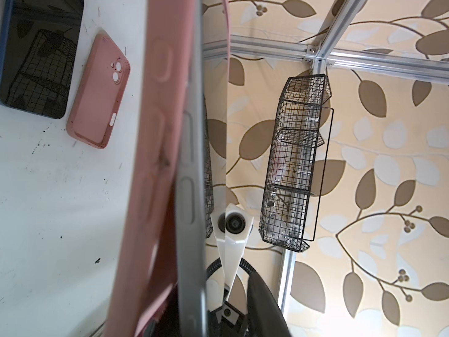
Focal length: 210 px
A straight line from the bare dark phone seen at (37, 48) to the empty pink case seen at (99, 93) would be 99 millimetres long.
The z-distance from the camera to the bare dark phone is 213 millimetres.
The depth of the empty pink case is 312 millimetres.
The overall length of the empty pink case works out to 154 millimetres.
